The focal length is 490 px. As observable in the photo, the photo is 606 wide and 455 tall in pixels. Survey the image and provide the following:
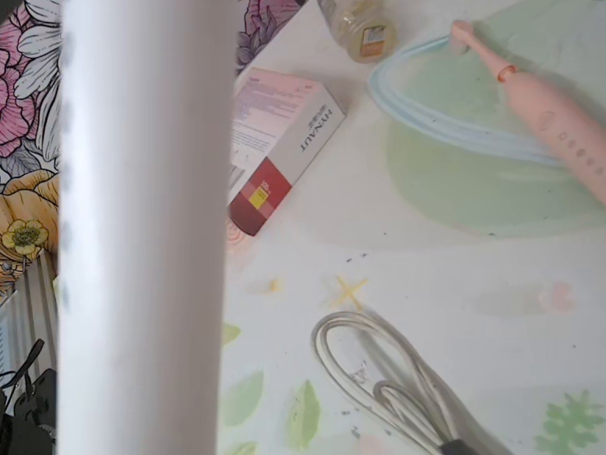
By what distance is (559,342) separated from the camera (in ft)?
1.05

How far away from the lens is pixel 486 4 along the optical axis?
1.512ft

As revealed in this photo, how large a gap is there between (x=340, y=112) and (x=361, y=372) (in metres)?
0.21

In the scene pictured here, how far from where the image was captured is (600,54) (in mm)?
395

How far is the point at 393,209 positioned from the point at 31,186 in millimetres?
435

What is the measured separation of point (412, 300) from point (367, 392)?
0.208ft

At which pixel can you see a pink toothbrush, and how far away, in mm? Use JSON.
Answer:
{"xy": [587, 149], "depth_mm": 343}

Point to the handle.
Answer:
(140, 156)

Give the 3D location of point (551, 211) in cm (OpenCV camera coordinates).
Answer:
(13.5, -0.8, 35.7)

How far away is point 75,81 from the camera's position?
0.179ft

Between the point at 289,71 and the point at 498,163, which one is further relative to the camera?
the point at 289,71

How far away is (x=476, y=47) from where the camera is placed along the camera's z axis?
428 mm

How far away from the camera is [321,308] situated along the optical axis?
391mm

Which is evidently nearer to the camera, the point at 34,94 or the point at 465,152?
the point at 465,152

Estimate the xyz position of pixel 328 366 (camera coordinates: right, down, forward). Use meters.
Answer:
(0.013, 0.088, 0.360)

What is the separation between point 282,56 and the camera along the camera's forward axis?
1.838 feet

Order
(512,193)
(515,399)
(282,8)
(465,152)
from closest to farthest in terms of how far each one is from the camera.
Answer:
(515,399) → (512,193) → (465,152) → (282,8)

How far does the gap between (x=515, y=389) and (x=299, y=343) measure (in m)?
0.13

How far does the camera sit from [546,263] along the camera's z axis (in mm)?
343
